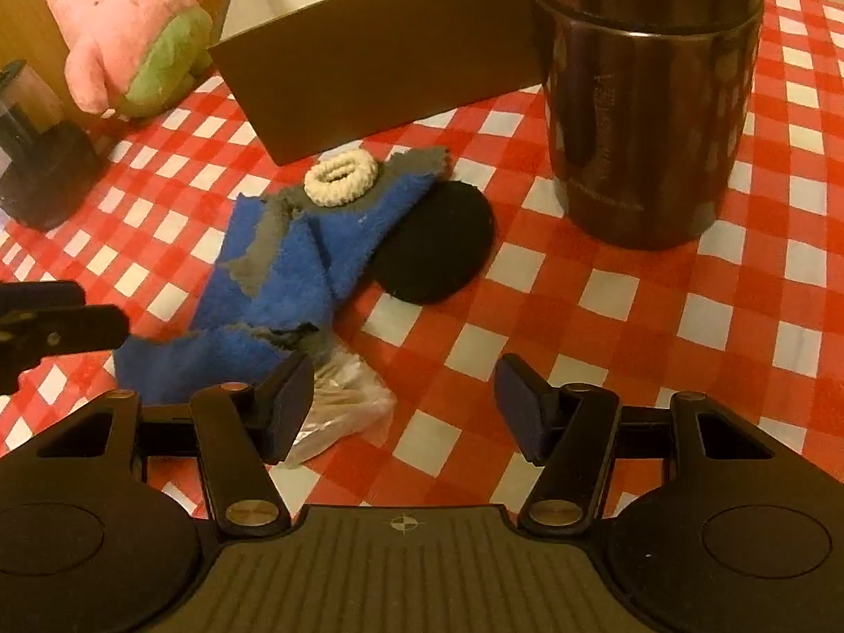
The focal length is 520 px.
Of the two, the brown box and the dark jar, the one nearest the camera is the brown box.
In this image, the depth of the tall dark flask is roughly 17.8 centimetres.
Of the cream scrunchie and the blue cloth, nearest the camera position is the blue cloth.
A grasp on the cream scrunchie requires a jaw opening of about 5.3 centimetres.
The distance from the camera to the pink plush star is 44.1 centimetres.
